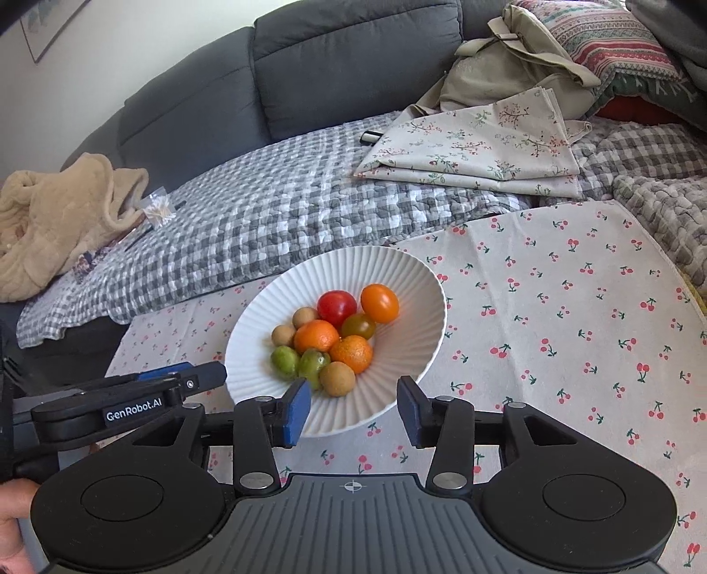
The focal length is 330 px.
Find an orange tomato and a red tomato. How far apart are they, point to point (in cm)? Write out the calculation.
Orange tomato: pixel (379, 303), depth ≈ 29.0 cm
Red tomato: pixel (336, 306), depth ≈ 31.3 cm
Gap in the image plane ≈ 3.9 cm
Depth gap = 31.3 - 29.0 = 2.3 cm
Straight-line distance = √(gap in the image plane² + depth gap²) = √(3.9² + 2.3²) = 4.5 cm
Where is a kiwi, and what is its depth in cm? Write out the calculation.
Position in the image: (337, 378)
Opposite edges: (323, 389), (352, 369)
Apparent span = √((352 - 323)² + (389 - 369)²) = 35 px
Actual span ≈ 2.9 cm
Depth = focal length · actual span / apparent span = 330 · 2.9 / 35 = 27.3 cm
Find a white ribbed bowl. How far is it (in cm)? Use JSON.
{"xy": [410, 309], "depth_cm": 29.3}
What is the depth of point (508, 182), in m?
0.358
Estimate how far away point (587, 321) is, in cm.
23.9
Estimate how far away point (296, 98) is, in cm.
73.2
